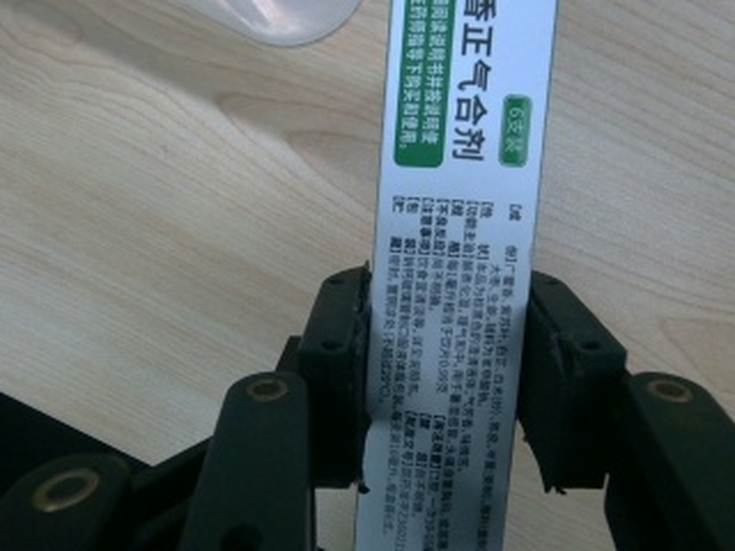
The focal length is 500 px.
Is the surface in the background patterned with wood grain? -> Yes, the surface has a visible wood-grain pattern.
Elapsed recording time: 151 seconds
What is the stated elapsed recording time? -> 151 seconds
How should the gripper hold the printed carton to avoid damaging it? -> Gently, without crushing its sides.
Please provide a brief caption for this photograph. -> Robotic gripper holding a printed medicine carton
distance camera the surface at [531, 301]
I need it in inches. Format: JSON -> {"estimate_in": 3.5}
The surface at [492, 255] and the surface at [60, 166]: distance in inches? Format: JSON -> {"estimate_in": 6.7}
